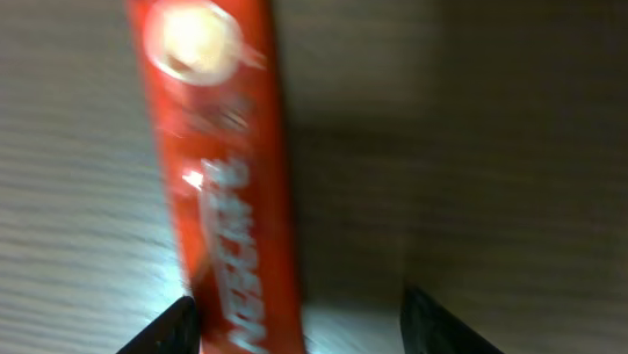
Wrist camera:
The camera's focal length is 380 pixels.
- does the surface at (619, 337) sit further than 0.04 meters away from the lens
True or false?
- True.
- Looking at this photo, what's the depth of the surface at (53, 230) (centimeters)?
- 10 centimeters.
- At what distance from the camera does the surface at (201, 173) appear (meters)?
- 0.09 meters.
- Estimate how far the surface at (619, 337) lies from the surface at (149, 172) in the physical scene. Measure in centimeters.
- 13 centimeters.
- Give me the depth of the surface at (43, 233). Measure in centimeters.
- 10 centimeters.
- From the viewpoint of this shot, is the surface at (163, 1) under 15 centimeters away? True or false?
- True.
